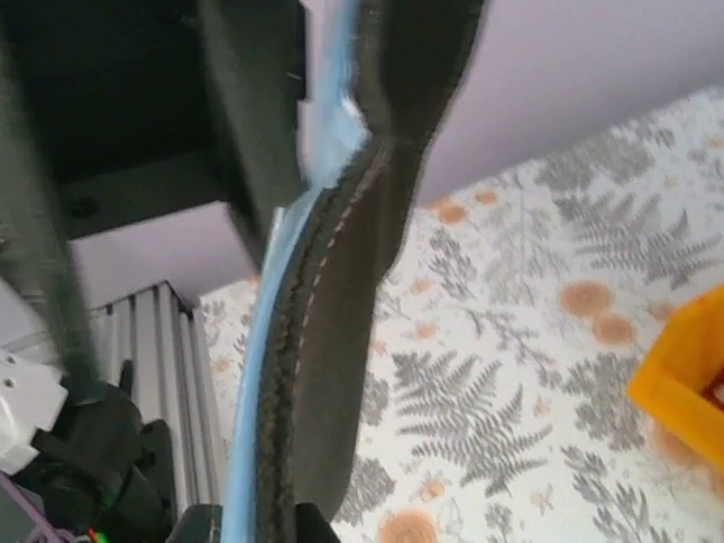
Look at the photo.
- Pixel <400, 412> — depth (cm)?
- Its depth is about 54.5 cm.
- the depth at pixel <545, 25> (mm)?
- 707 mm or so.
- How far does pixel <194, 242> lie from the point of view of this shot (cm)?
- 73.8 cm.
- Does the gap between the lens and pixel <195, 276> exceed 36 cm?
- Yes
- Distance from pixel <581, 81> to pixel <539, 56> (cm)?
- About 6.2 cm apart.
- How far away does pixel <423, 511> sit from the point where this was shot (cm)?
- 47.8 cm from the camera.
